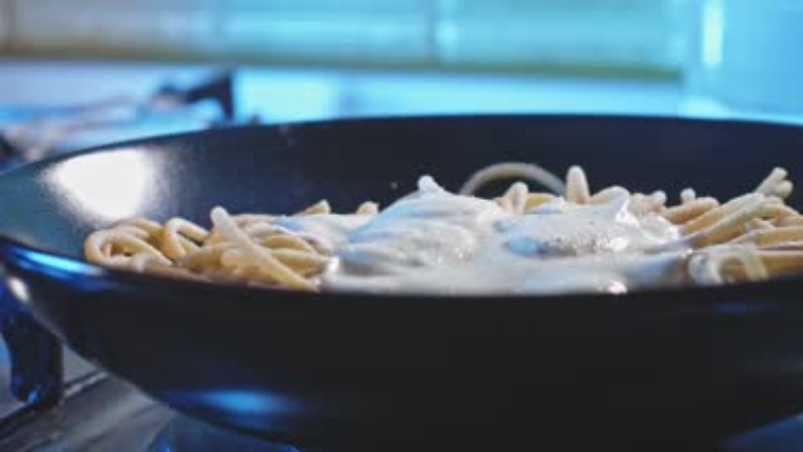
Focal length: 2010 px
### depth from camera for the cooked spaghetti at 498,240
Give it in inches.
20.1in

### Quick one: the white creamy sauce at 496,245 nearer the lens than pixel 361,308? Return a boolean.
false

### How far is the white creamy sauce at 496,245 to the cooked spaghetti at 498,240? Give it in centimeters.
0.3cm

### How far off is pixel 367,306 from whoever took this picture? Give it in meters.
0.397m

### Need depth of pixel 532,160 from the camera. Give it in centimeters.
65.5cm

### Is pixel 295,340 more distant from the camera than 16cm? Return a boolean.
true

